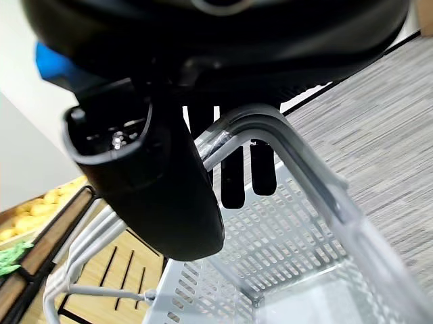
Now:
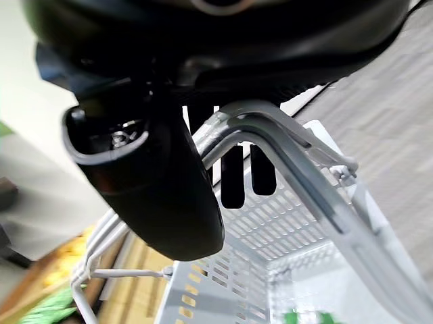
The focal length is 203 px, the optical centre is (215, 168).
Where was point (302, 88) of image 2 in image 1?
on the gripper
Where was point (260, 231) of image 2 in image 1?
hidden
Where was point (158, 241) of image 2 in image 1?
on the gripper
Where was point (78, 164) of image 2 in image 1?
on the gripper
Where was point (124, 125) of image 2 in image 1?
on the gripper
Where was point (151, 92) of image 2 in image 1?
on the gripper
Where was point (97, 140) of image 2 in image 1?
on the gripper
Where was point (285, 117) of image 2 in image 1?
on the gripper
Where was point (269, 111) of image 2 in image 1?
on the gripper
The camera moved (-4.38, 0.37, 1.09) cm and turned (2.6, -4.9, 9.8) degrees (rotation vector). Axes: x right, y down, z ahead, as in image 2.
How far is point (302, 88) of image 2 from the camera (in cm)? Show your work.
In image 1: it moves with the camera, so can't triangulate
Depth ≈ 6.1 cm
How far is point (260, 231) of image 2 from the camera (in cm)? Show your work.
In image 1: hidden, so can't triangulate
Depth ≈ 37.0 cm
